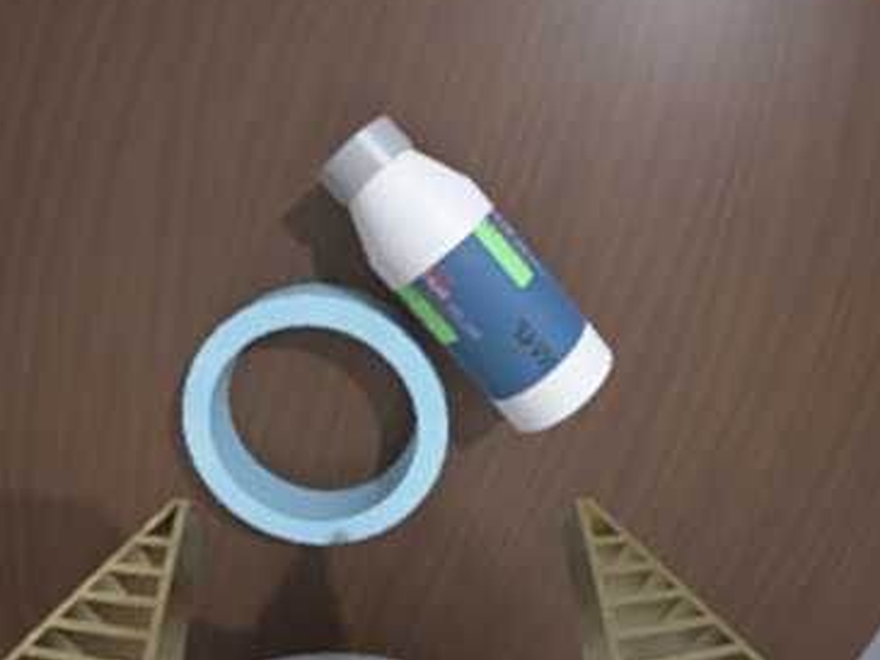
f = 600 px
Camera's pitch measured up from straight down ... 14°
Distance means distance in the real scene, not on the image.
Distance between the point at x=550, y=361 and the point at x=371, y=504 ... 3.5 in
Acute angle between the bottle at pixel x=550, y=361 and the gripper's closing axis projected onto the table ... 48°
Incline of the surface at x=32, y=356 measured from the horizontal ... 0°
